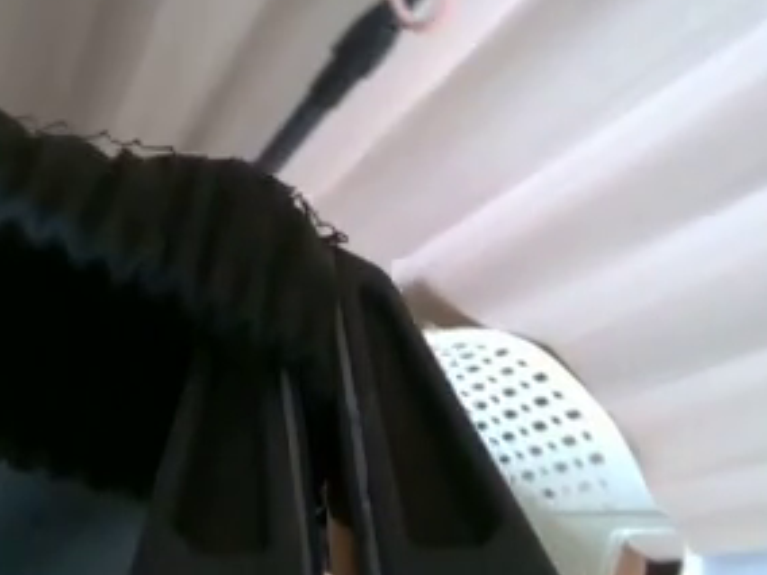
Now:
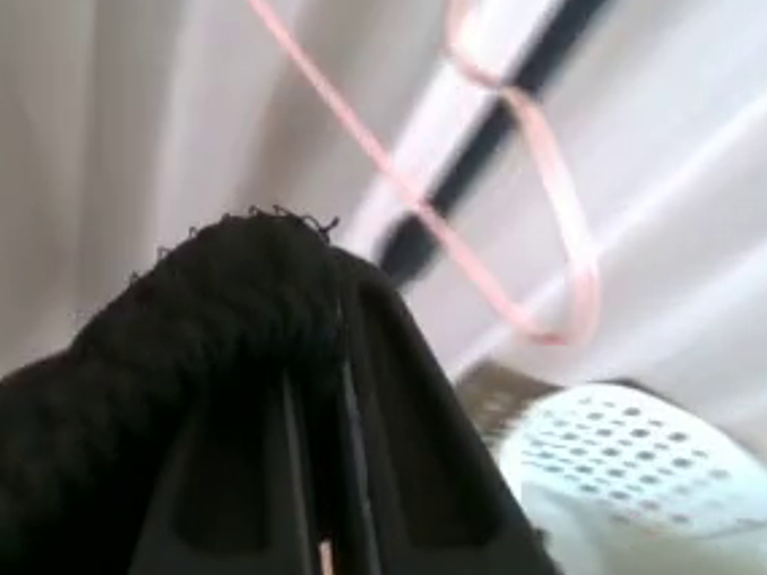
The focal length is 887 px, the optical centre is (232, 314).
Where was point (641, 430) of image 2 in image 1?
[543, 399]
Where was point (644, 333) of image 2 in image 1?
[570, 290]
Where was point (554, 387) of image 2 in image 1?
[473, 322]
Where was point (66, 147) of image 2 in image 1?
out of view
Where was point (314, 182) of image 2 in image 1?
[316, 28]
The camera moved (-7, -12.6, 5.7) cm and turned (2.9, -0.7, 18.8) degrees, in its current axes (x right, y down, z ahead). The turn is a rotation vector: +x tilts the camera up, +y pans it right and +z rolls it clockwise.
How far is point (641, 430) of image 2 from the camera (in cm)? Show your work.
Match in image 1: (543, 399)
Lens distortion: small
Corrected for the turn = (543, 399) rotated by (-2.9, 0.7, -18.8) degrees = (574, 337)
Shift in y = 337 - 430 = -93 px
Pixels from centre = 337 - 314 = 23 px
Depth = (focal length × move down - pixels from centre × move ahead) / shift = (887 × (-12.6) - 23 × 5.7) / (-93) = (-11176.2 - 131.1) / (-93) = -11307.3 / (-93) = 121.6 cm
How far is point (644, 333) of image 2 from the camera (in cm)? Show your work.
Match in image 1: (570, 290)
Lens distortion: small
Corrected for the turn = (570, 290) rotated by (-2.9, 0.7, -18.8) degrees = (563, 225)
Shift in y = 225 - 333 = -108 px
Pixels from centre = 225 - 314 = -89 px
Depth = (focal length × move down - pixels from centre × move ahead) / shift = (887 × (-12.6) - (-89) × 5.7) / (-108) = (-11176.2 - (-507.3)) / (-108) = -10668.9 / (-108) = 98.8 cm
